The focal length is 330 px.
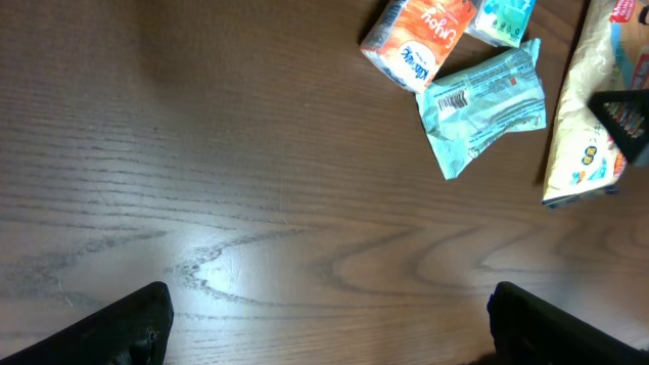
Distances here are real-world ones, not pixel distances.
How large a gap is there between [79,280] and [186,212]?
8.1 cm

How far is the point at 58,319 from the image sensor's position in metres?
0.221

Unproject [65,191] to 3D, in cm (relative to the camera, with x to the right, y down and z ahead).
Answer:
(-15.6, 0.6, 19.9)

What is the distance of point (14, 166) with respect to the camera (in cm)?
18.6

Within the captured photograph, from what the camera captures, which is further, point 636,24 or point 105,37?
point 636,24

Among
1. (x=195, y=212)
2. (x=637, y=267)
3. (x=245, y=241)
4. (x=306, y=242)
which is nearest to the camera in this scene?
(x=195, y=212)

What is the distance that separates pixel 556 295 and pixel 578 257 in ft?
0.210

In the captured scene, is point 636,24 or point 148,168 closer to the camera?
point 148,168

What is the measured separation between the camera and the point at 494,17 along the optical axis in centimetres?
23.7

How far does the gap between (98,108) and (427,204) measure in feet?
0.877

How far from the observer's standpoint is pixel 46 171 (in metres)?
0.192

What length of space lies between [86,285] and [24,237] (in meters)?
0.047

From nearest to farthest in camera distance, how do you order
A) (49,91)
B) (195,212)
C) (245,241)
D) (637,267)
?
(49,91), (195,212), (245,241), (637,267)

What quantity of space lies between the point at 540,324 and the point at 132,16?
0.227 meters

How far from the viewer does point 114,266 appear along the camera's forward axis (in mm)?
224

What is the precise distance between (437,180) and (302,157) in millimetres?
138

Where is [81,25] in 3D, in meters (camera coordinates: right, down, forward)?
(-0.130, -0.084, 0.177)

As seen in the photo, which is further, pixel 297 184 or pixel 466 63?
pixel 466 63

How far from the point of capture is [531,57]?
27.4 centimetres

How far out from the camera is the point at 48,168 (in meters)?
0.192

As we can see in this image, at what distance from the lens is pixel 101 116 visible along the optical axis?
0.194 meters

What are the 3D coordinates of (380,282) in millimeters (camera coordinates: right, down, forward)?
(55, 98, 324)

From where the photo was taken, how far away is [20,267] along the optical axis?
0.667 feet
